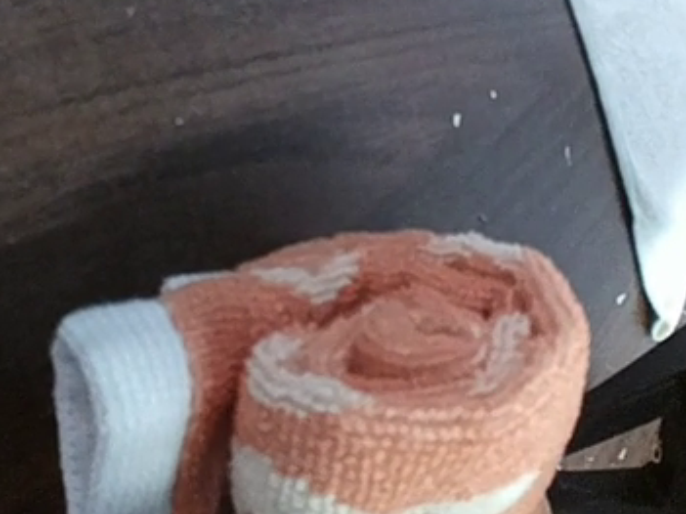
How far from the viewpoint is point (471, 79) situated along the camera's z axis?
0.166 metres

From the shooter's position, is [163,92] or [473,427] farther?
[163,92]

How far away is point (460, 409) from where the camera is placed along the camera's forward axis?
7.1cm

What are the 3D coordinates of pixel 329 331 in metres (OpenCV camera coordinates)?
(-0.002, 0.009, 0.081)

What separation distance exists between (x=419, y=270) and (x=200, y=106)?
4.6 centimetres

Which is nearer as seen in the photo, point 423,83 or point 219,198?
point 219,198

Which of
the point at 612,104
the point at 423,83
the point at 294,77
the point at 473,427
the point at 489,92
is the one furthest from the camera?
the point at 612,104

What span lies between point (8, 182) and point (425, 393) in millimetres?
62

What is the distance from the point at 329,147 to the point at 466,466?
7.4cm

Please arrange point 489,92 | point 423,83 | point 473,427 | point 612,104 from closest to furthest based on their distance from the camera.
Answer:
1. point 473,427
2. point 423,83
3. point 489,92
4. point 612,104

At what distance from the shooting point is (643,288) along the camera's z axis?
26.2 centimetres

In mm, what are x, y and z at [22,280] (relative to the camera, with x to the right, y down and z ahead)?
(-44, 4, 84)

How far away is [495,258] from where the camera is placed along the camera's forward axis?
8.8cm

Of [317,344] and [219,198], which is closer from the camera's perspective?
[317,344]

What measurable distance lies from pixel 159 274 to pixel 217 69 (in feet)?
0.121

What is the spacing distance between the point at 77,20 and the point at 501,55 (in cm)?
12.6

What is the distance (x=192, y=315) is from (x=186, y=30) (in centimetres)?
5.2

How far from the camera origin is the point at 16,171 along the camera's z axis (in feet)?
0.272

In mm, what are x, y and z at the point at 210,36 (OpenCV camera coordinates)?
(-23, -38, 107)

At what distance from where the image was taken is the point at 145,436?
2.80 inches

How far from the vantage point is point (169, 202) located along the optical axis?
101 mm

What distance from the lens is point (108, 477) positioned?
0.070 meters

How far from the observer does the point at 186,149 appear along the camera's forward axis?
104 mm
